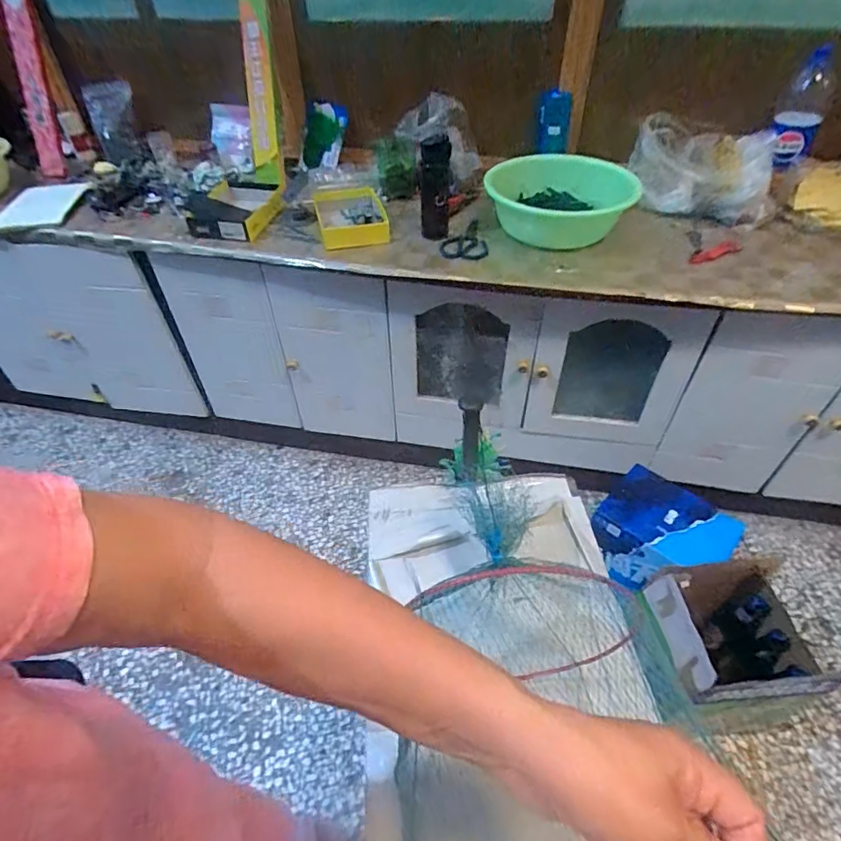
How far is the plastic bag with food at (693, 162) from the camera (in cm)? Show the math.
Edge pixels: (630, 157), (771, 183)
True size ≈ 34.6 cm
Apparent size = √((771 − 630)² + (183 − 157)²) = 143 px
Focal length ≈ 500 px
Depth = focal length × true size ÷ apparent size = 500 × 34.6 ÷ 143 = 121.0 cm
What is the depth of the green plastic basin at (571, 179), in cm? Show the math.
Edge pixels: (484, 190), (642, 190)
True size ≈ 38.6 cm
Apparent size = 642 − 484 = 158 px
Depth = focal length × true size ÷ apparent size = 500 × 38.6 ÷ 158 = 122.2 cm
